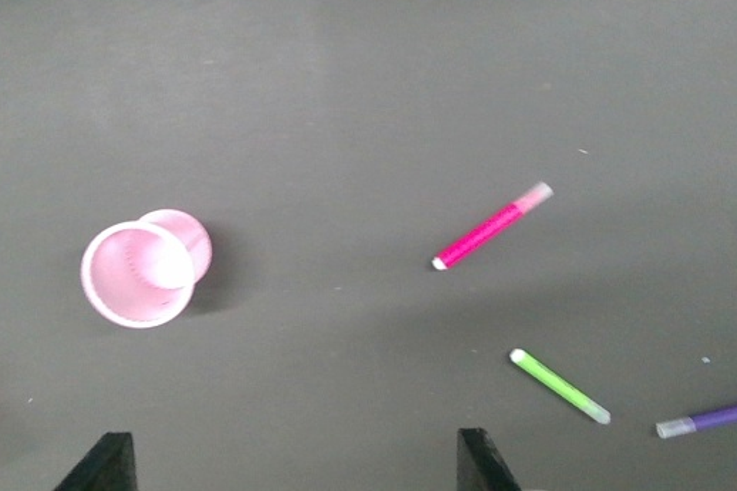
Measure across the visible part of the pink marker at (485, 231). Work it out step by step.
Physical size: about 13.5 cm
Endpoints: (436, 266), (548, 187)
Apparent size = sqrt((548 - 436)^2 + (266 - 187)^2) = 137 px
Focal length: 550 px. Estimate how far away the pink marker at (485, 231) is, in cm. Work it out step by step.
Distance from the camera = focal length * physical size / apparent size = 550 * 13.5 / 137 = 54.2 cm
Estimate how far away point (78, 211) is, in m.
0.537
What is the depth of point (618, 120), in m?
0.530
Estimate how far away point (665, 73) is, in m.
0.521
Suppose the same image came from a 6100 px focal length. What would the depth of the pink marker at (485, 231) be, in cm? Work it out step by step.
Distance from the camera = focal length * physical size / apparent size = 6100 * 13.5 / 137 = 601.1 cm
